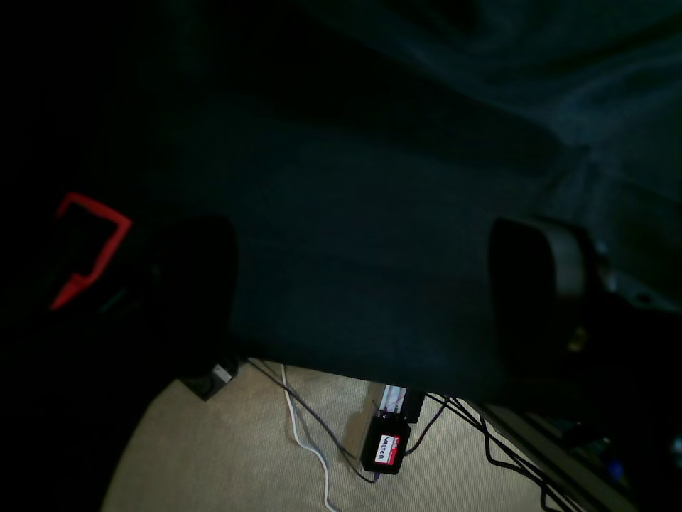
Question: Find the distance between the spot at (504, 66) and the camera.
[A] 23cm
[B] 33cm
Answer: [A] 23cm

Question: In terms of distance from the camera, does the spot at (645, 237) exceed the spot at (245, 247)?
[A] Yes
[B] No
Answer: [A] Yes

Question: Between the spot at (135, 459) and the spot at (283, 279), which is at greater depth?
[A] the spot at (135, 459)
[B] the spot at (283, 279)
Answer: [A] the spot at (135, 459)

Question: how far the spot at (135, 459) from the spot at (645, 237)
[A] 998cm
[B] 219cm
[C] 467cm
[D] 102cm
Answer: [D] 102cm

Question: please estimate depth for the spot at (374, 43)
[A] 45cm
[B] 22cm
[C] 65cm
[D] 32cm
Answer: [B] 22cm

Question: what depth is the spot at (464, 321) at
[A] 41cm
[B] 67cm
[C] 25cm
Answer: [C] 25cm

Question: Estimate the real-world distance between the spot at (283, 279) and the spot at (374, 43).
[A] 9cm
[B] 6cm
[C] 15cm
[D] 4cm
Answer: [C] 15cm

